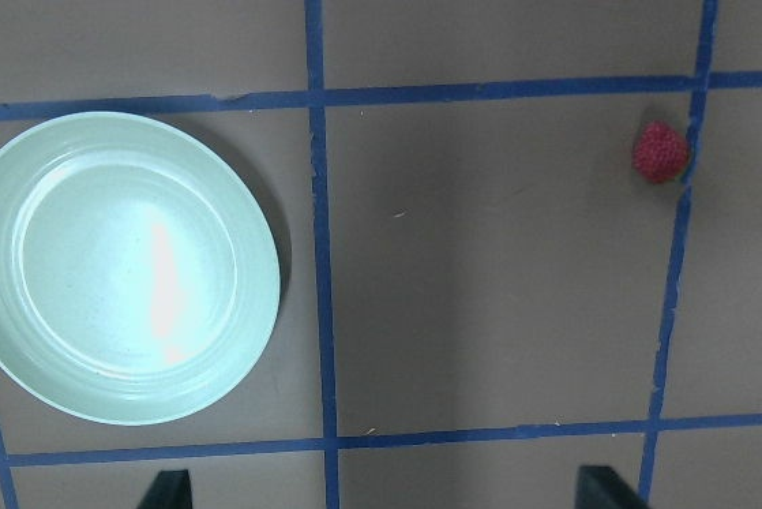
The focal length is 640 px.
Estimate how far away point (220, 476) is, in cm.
47.4
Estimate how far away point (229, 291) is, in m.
0.420
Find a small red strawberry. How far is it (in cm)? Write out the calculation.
Location: (660, 156)
Edge pixels: (640, 139), (681, 170)
Size in the image = √((681 - 640)² + (170 - 139)²) = 51 px
Actual size ≈ 3.1 cm
Distance = focal length · actual size / size in the image = 640 · 3.1 / 51 = 38.9 cm
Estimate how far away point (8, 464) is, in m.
0.464
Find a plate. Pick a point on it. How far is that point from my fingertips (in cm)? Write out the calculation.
Where the fingertips would meet: pixel (382, 480), depth ≈ 15.9 cm
Plate: pixel (117, 273), depth ≈ 41.7 cm
Forward = object depth - fingertip depth = 41.7 - 15.9 = 25.8 cm
Right of the fingertips ≈ -15.4 cm
Down from the fingertips ≈ -7.3 cm
Straight-line distance = √(forward² + right² + down²) = √(25.8² + (-15.4)² + (-7.3)²) = 30.9 cm
